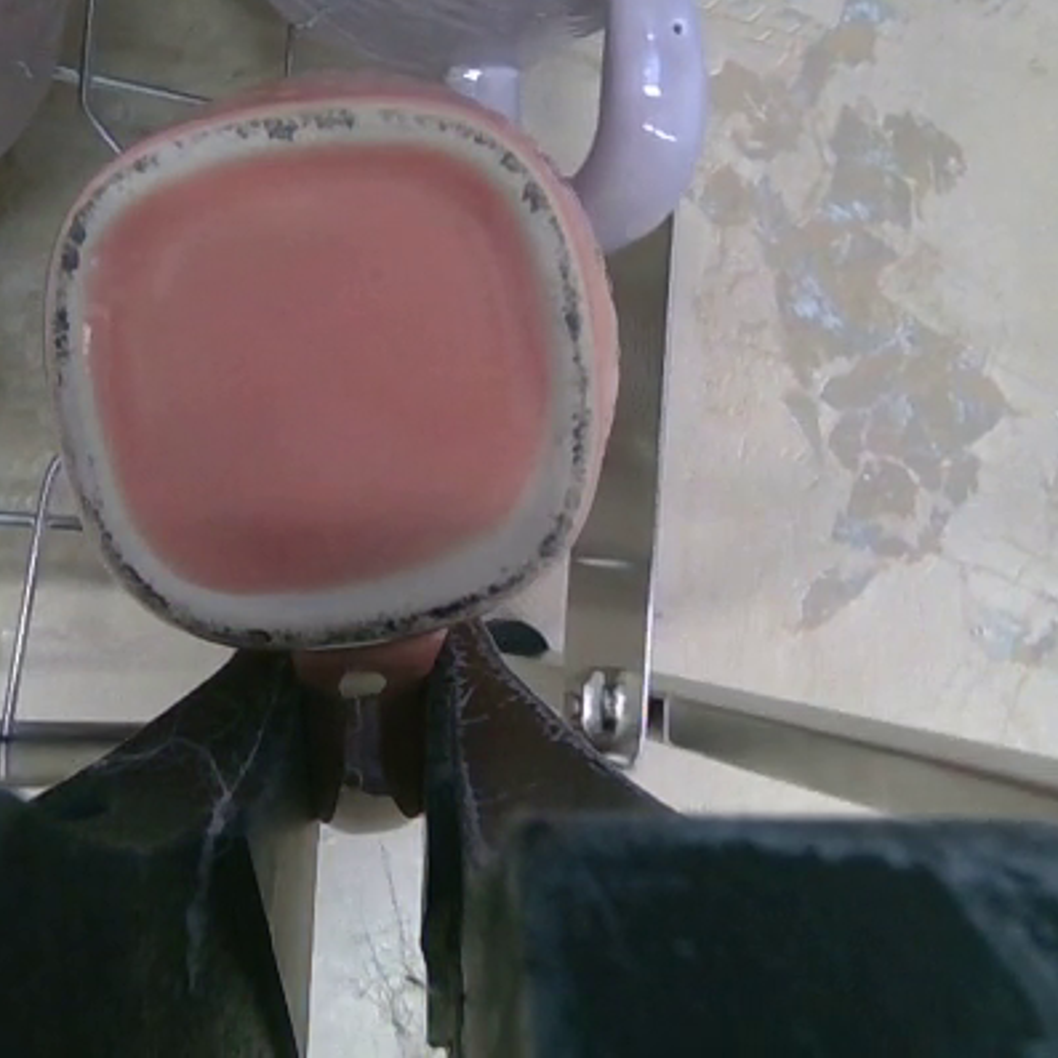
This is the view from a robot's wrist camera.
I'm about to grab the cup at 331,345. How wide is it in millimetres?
Around 48 millimeters
